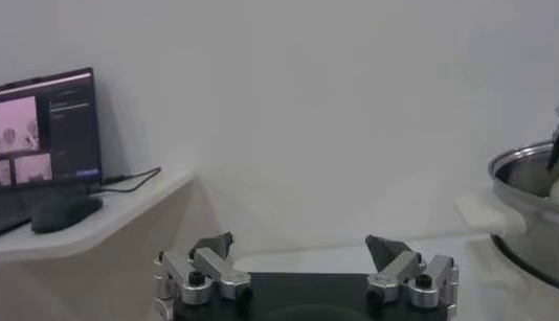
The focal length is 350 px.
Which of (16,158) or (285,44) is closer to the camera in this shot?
(285,44)

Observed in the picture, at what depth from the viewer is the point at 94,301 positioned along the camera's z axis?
0.889 m

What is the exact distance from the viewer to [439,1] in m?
0.622

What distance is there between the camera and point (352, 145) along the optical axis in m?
0.694

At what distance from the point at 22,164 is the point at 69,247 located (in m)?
0.494

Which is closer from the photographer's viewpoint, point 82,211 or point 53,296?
point 82,211

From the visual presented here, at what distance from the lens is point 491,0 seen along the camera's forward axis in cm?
60.5

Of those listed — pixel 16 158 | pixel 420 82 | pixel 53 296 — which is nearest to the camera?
pixel 420 82

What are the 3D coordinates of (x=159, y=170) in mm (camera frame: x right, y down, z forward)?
(-267, 23, 775)

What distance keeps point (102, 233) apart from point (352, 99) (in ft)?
1.606

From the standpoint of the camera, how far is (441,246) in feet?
2.123

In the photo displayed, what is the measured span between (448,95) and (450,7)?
158mm

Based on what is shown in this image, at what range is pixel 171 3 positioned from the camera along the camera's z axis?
722mm

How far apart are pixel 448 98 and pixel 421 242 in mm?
284

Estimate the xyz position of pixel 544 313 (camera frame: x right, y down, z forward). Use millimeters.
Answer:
(231, 133, 293)

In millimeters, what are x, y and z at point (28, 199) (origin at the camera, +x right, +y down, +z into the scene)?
(-502, 77, 696)

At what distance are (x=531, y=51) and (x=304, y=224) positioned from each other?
536mm

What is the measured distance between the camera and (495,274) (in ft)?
1.080

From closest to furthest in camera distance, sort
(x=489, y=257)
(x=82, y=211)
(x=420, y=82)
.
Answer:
(x=489, y=257) → (x=82, y=211) → (x=420, y=82)

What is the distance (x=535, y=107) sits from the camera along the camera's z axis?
617 mm

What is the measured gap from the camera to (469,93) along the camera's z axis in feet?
2.086

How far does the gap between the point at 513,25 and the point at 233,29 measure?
0.522 metres
